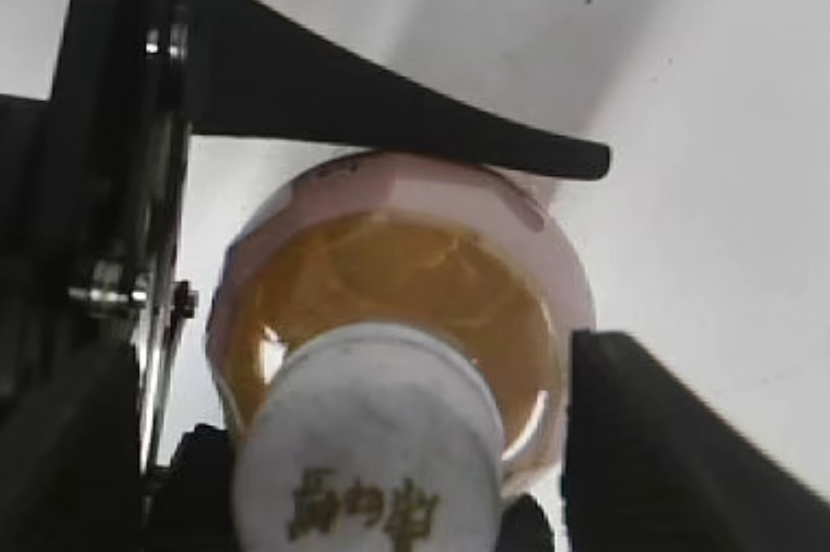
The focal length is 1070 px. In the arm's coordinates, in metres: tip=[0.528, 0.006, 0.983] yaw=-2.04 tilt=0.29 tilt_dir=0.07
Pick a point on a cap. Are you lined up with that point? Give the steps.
Cap: at (368, 468)
Going straight down, the gripper lands at: (355, 418)
Offset right in the picture ≈ 0.002 m
Offset up in the picture ≈ -0.004 m
Picture right, in the arm's axes = (cos(yaw), sin(yaw)) = (cos(-2.04), sin(-2.04)) = (-0.452, -0.892)
Picture up, in the arm's axes = (-sin(yaw), cos(yaw)) = (0.892, -0.452)
Move = offset right × picture right + offset up × picture up = 0.002 × (-0.452, -0.892) + (-0.004) × (0.892, -0.452) = (-0.004, 0.000) m
Target = tip + move = (0.528, 0.006) + (-0.004, 0.000) = (0.524, 0.006) m
Distance to move = √((-0.004)² + 0.000²) = 0.004 m
Lined up (within 0.02 m)? 0.004 < 0.02, so yes
